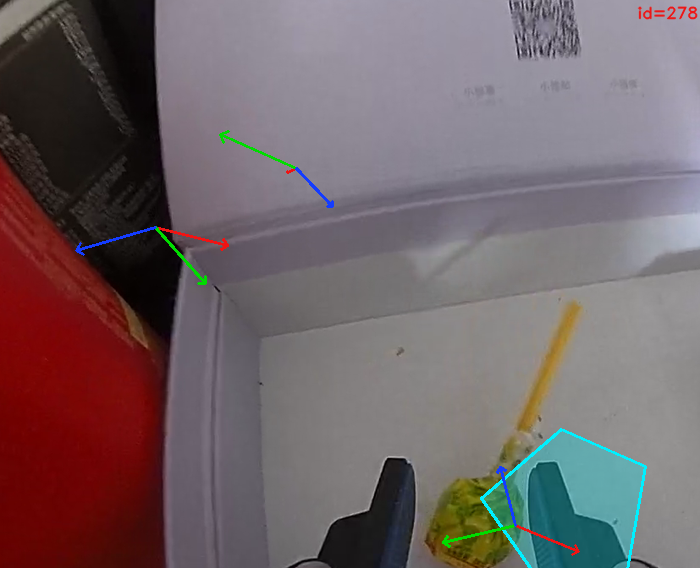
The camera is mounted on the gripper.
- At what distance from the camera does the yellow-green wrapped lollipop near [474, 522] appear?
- 118 mm
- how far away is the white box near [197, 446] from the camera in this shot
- 127 mm
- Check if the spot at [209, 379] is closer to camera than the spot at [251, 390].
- yes
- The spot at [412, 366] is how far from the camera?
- 170 mm
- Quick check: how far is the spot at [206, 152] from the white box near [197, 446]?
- 79 mm
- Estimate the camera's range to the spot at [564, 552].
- 76 mm
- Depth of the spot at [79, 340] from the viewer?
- 99 mm
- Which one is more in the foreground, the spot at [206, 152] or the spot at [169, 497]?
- the spot at [169, 497]
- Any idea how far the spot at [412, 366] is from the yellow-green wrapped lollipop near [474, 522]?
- 62 mm
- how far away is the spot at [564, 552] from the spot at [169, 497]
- 85 mm
